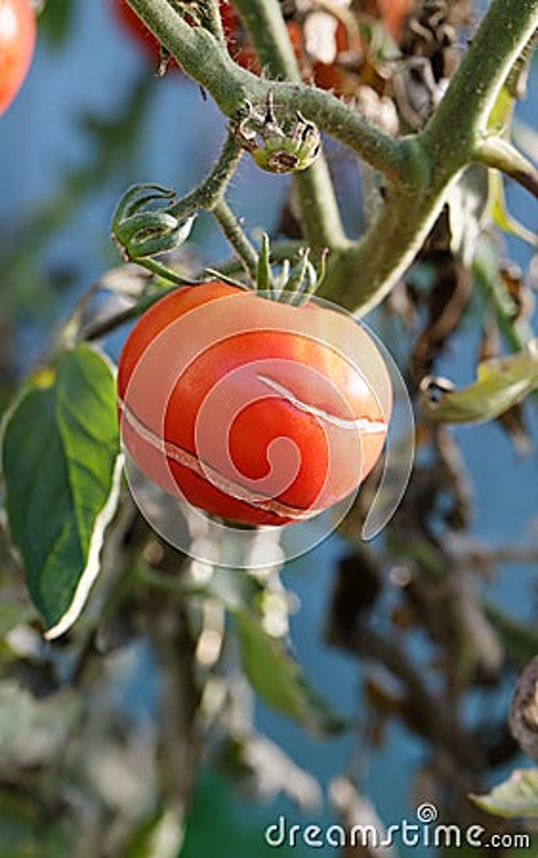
closest to lens, the surface at (393,225) or the green calyx at (277,140) ... green calyx at (277,140)
line length the tomato at (252,403) to the green calyx at (277,140) (centimetres) ... 6.5
the surface at (462,395) or the tomato at (252,403) farther away ... surface at (462,395)
estimated 3D distance, the surface at (462,395) to the surface at (58,471) (centimetres) ... 12.0
viewer distance to the surface at (277,538) (centimetres) ... 62.3
depth to the surface at (58,471) (centimetres) ... 61.8
spatial distance the surface at (277,538) to the surface at (393,225) (centimetres) ... 10.6
